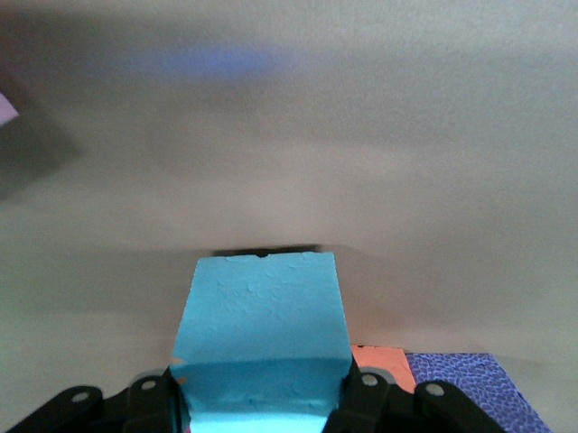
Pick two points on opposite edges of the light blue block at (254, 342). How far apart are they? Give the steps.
Physical size ≈ 6.0 cm
Edge pixels: (175, 344), (349, 341)
Apparent size = √((349 - 175)² + (344 - 341)²) = 174 px
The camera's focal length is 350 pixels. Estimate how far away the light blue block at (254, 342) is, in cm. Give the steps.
Distance = focal length × physical size / apparent size = 350 × 6.0 / 174 = 12.1 cm
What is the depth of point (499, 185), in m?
0.157
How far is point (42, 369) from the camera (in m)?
0.217
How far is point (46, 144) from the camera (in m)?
0.142
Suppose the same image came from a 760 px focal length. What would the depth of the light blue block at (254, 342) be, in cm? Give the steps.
Distance = focal length × physical size / apparent size = 760 × 6.0 / 174 = 26.2 cm
